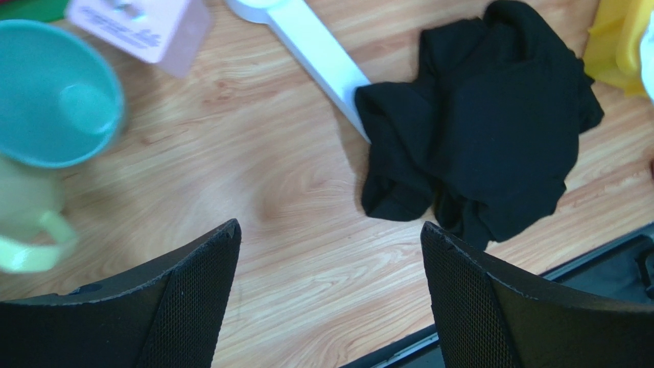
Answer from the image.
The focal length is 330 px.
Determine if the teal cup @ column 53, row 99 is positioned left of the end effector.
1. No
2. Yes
2
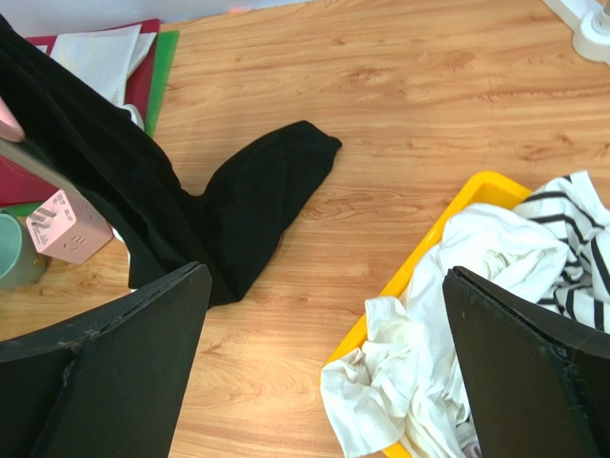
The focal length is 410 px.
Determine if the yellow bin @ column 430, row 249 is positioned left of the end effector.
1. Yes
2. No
2
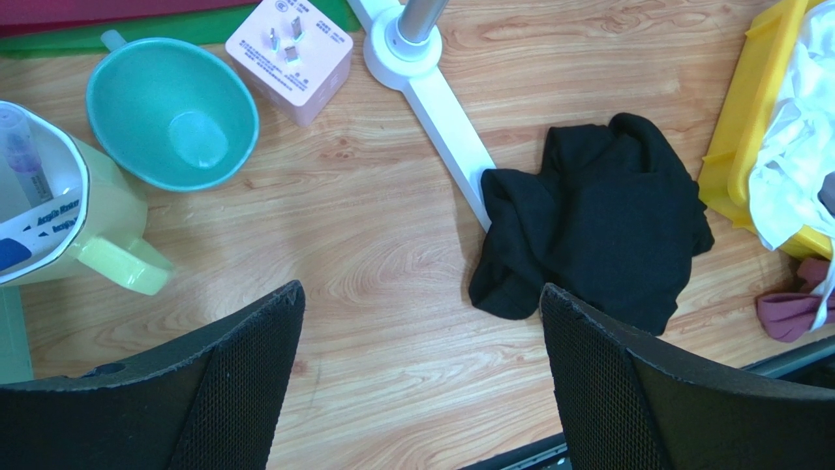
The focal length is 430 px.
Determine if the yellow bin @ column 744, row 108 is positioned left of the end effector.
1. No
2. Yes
1
